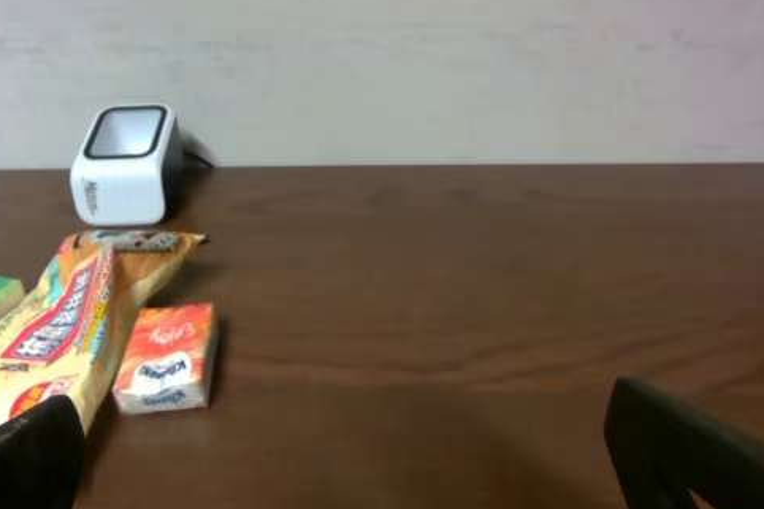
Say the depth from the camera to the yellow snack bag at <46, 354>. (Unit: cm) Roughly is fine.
30 centimeters
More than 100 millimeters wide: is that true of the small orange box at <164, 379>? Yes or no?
no
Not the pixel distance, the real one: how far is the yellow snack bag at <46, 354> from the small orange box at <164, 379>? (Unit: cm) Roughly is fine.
7 centimeters
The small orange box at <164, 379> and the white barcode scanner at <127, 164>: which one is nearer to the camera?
the small orange box
